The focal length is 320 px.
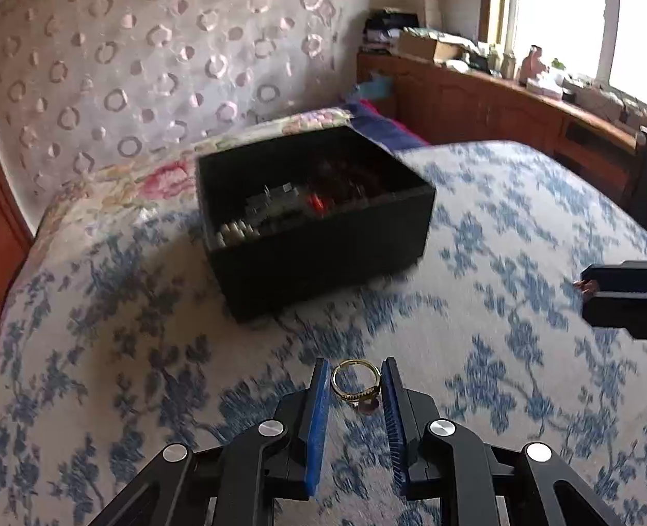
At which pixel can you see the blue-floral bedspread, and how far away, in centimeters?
[512, 309], 17.0 centimeters

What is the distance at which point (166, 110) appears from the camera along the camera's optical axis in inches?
63.18

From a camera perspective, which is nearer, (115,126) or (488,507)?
(488,507)

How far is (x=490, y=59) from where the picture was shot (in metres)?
1.328

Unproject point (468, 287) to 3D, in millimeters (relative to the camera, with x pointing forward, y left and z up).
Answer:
(185, -91, -15)

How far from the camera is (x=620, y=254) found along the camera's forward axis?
0.665 ft

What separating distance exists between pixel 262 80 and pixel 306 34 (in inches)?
16.37

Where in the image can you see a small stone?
(367, 407)

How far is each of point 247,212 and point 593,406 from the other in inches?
10.09

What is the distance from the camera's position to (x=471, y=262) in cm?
20.2

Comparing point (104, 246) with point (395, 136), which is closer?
point (104, 246)

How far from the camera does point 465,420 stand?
0.125m

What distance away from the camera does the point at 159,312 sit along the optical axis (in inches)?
7.33

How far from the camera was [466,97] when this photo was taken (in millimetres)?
1297

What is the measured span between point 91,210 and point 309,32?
164.5 centimetres

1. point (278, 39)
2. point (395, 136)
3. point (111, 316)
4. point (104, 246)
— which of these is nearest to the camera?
point (111, 316)

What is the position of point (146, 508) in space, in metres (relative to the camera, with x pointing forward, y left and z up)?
(0.047, 0.043, -0.054)

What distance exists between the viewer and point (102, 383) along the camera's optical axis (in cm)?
14.8

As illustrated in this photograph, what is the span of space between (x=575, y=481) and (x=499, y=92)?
153.2 cm
